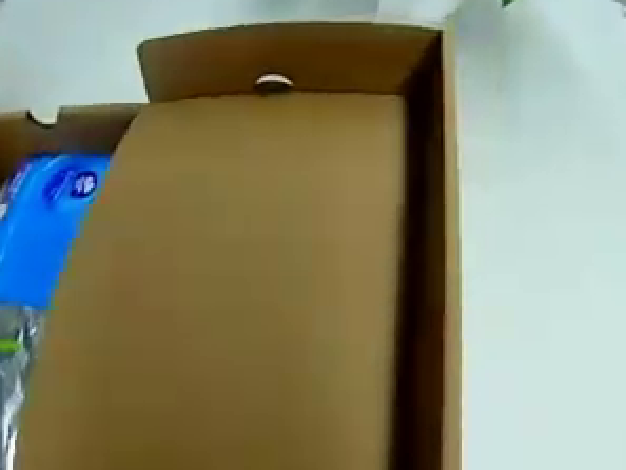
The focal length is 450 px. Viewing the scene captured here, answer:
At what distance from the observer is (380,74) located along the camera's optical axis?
216 mm

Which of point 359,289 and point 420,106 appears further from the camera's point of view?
point 420,106

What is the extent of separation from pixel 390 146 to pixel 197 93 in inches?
4.57

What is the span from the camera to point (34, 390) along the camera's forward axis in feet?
0.47

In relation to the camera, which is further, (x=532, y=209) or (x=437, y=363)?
(x=532, y=209)

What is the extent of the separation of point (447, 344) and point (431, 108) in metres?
0.12

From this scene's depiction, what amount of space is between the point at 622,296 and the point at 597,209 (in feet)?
0.30

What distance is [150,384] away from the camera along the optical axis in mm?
137

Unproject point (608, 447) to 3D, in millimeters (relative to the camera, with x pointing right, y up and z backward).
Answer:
(196, -136, -224)

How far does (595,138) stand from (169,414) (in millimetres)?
480

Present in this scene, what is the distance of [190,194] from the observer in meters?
0.19

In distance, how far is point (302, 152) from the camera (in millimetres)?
197

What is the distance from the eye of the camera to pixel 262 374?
134mm

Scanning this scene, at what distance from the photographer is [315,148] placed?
198mm

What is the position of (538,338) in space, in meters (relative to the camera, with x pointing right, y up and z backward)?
(0.152, -0.066, -0.269)

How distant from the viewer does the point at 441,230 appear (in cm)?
13.1

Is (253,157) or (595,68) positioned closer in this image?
(253,157)

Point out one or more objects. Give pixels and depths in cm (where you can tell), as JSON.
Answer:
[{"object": "blue pack", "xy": [34, 224]}, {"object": "lid", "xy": [256, 382], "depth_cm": 13.2}]
